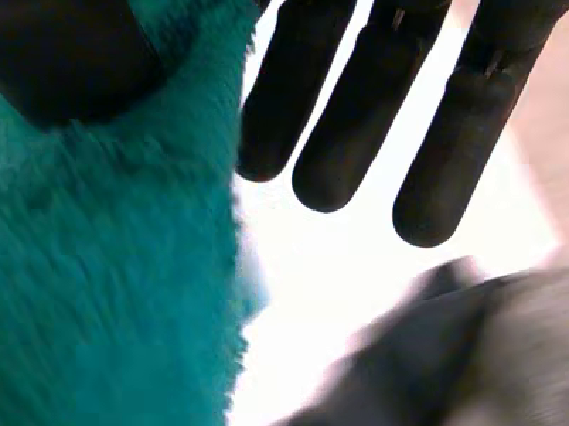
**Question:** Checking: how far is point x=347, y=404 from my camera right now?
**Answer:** 26.2 cm

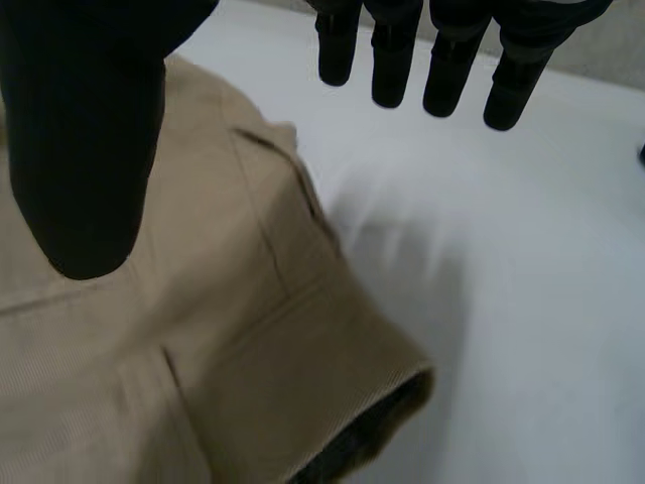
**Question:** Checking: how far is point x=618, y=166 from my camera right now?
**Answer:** 35.0 cm

